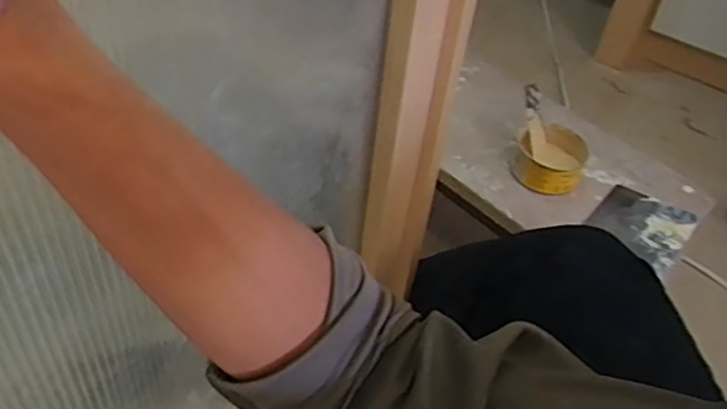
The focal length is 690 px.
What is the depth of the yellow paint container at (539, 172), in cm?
86.5
